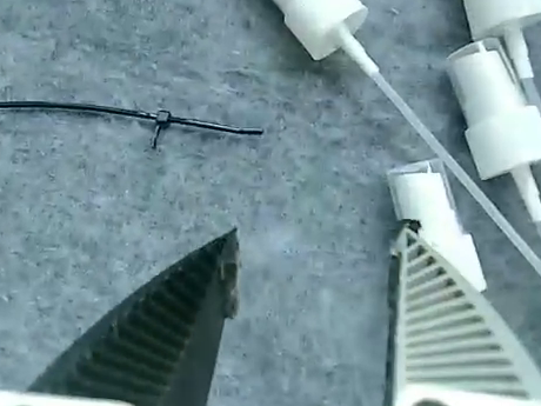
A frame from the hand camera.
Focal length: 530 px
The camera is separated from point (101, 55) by 184 mm.
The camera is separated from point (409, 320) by 101 mm.
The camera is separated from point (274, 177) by 179 mm.
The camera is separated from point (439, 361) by 90 mm.
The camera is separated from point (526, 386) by 83 mm.
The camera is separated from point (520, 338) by 174 mm.
